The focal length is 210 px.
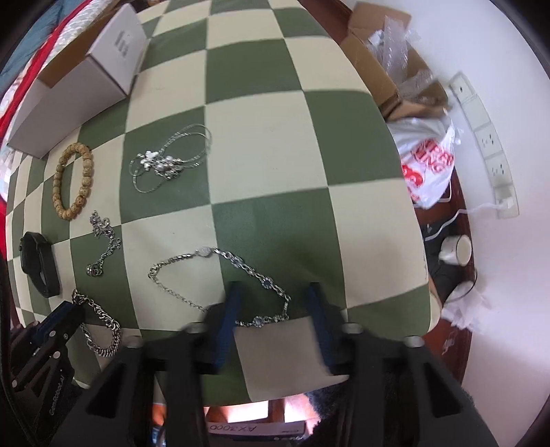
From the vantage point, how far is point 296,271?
124 millimetres

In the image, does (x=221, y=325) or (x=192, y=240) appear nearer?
(x=221, y=325)

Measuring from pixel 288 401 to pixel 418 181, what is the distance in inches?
29.71

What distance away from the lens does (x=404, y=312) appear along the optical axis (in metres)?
0.123

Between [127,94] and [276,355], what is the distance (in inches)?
9.73

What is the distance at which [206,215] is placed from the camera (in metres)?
0.125

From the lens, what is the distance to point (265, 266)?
12.4 cm

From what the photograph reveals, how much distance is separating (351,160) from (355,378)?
124mm

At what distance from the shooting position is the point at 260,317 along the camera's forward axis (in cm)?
12.2

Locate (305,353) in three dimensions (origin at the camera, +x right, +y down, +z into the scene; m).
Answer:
(0.021, 0.078, 0.121)

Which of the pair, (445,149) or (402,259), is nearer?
(402,259)

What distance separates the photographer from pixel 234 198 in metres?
0.126

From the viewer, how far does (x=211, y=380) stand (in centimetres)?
11.9

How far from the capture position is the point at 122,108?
13.0 cm

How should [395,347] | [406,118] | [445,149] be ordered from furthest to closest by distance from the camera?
[406,118]
[445,149]
[395,347]

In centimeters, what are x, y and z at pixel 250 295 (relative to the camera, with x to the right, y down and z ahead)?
(-1.4, 3.7, 12.3)

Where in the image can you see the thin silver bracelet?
(220, 279)

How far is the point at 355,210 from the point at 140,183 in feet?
0.484
